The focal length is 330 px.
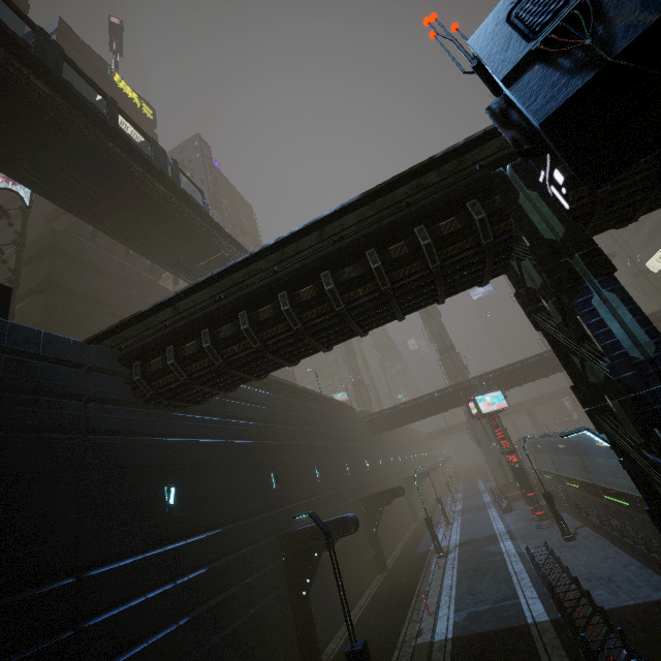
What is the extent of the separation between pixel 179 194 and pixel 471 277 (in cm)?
1812

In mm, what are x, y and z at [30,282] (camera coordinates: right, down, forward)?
(-19688, -3151, 21688)

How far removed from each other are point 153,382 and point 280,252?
232 inches

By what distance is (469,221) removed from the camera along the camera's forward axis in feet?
26.2

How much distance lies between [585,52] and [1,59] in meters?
19.3

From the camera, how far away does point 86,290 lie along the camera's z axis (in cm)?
2344

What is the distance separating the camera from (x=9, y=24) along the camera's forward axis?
27047 millimetres

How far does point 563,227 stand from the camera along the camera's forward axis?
7.52 meters

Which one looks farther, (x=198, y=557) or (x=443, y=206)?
(x=198, y=557)

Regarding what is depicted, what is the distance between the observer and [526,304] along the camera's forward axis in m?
9.71

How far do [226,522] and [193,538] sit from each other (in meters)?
2.26

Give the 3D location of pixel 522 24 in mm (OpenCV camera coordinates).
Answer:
(1559, -2492, 2689)

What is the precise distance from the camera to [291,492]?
17547mm

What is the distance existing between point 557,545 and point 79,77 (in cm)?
5394

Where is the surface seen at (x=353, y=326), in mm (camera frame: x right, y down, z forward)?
(690, -107, 9820)

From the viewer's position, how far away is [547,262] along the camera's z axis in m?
7.39

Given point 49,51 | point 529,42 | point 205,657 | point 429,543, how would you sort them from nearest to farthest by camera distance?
1. point 529,42
2. point 205,657
3. point 49,51
4. point 429,543

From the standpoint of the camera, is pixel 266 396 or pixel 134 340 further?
pixel 266 396

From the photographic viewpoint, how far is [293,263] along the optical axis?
933cm

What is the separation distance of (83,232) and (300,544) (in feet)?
92.0

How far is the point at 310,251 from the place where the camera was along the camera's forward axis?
9453 mm

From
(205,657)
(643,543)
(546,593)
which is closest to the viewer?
(205,657)

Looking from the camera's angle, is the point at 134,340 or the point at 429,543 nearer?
the point at 134,340
